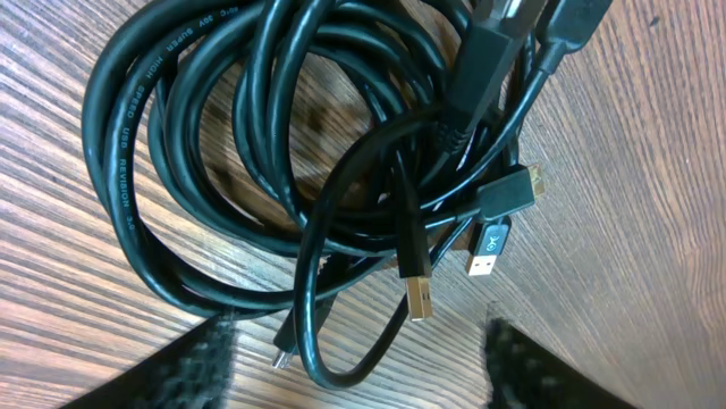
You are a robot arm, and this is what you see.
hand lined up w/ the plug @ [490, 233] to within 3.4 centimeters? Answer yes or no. No
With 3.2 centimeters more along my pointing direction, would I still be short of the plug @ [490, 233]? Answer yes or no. Yes
